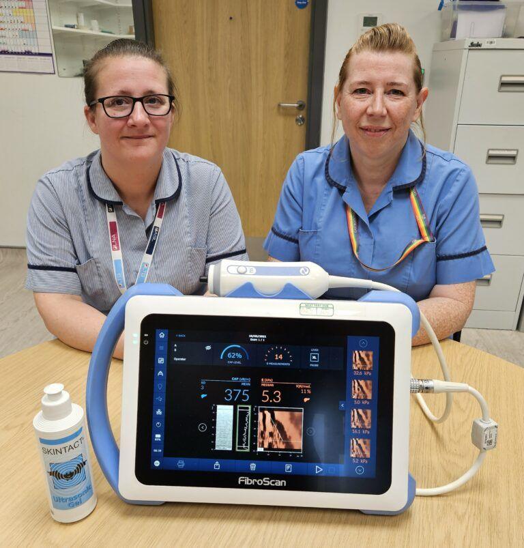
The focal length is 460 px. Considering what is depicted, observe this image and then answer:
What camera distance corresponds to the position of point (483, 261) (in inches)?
48.9

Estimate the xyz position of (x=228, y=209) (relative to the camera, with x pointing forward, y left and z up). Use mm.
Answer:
(1385, 99, 193)

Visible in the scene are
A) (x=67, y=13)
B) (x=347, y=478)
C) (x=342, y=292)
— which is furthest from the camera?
(x=67, y=13)

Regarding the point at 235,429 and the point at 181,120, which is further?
the point at 181,120

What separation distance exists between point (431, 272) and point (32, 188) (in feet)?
10.4

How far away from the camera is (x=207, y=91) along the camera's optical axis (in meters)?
3.25

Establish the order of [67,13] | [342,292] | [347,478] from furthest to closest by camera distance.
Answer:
[67,13]
[342,292]
[347,478]

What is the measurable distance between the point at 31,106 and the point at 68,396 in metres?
3.33

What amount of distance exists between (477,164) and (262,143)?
1.49m

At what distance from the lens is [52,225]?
119cm

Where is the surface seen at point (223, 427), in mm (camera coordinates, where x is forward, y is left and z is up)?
(611, 51, -202)

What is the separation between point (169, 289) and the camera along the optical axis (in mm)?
641

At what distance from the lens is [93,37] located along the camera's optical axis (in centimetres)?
314

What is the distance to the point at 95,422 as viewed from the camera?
0.65m

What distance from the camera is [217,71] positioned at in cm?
320

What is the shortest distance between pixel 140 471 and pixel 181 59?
124 inches

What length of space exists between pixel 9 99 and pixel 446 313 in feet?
11.1

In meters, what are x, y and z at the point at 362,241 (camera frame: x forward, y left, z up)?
(1.31, -0.28, 0.09)

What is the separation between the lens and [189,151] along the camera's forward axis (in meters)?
3.44

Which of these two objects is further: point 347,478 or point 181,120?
point 181,120

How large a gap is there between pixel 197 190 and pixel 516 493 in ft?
3.38

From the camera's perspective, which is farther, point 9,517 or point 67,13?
point 67,13

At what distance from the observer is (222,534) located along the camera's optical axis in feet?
1.95
